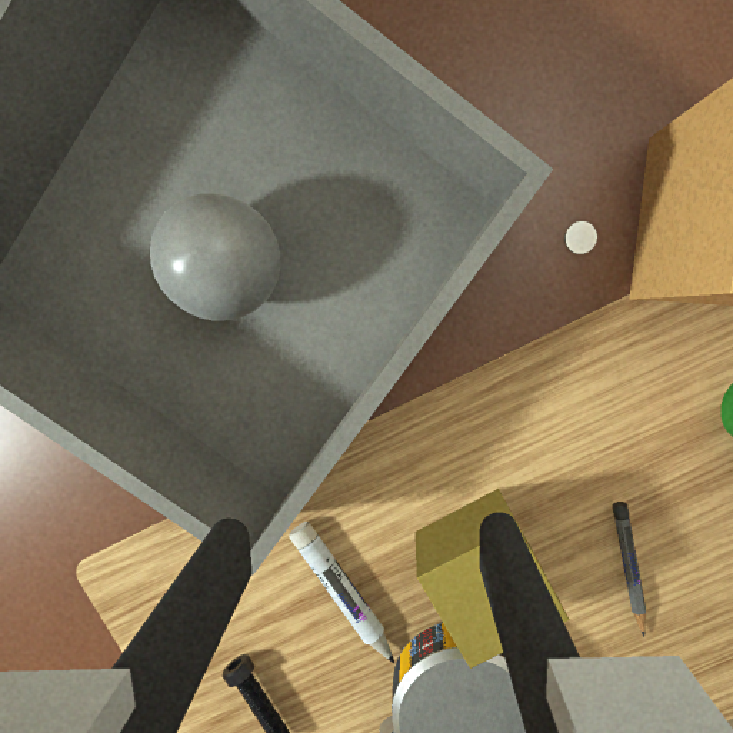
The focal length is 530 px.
How long is a straight line from the fingertips to the cube at x=462, y=576 in cm? Digits only.
Answer: 13.8
how much up/down does the arm need to go, in the gripper frame, to face the box at x=726, y=196 straight on
Measure in cm. Digits only. Positive means up.
Answer: +10.4
Is the fingertip distance to the pencil at x=630, y=563 shorter than 60 cm?
Answer: yes
Relative to my fingertips, how far to the side is the ball at x=215, y=256 in cm? Digits only. Count left as positive.
Answer: +7.4
